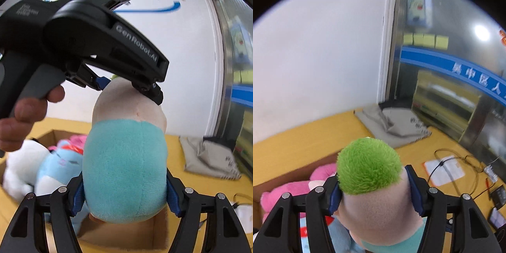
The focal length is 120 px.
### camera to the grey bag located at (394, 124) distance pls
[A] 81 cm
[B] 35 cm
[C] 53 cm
[C] 53 cm

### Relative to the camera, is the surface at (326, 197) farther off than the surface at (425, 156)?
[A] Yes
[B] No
[B] No

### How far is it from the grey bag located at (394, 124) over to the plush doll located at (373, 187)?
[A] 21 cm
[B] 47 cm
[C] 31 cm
[B] 47 cm

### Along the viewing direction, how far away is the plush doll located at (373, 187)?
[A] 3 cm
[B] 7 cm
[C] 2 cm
[B] 7 cm

